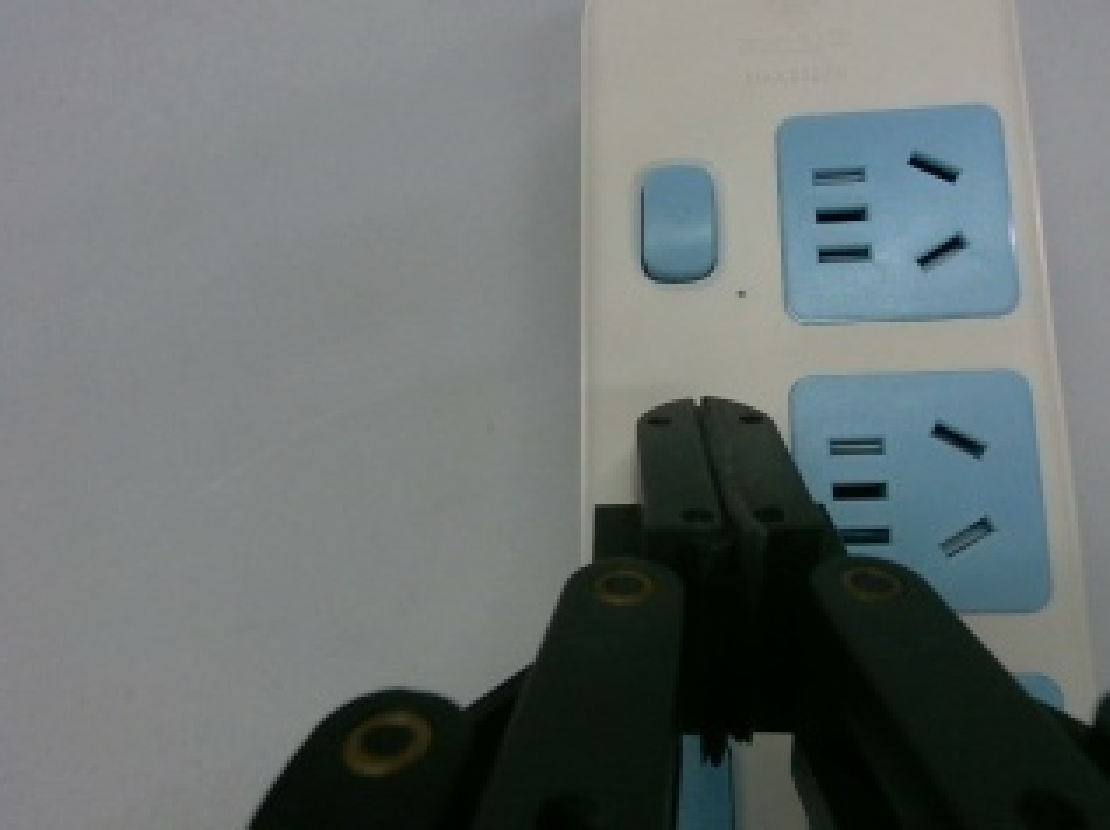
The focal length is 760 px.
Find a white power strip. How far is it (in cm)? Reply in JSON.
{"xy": [807, 306], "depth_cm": 11.4}
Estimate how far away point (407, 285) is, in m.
0.15
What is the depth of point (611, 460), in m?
0.11
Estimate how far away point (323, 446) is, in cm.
14.9
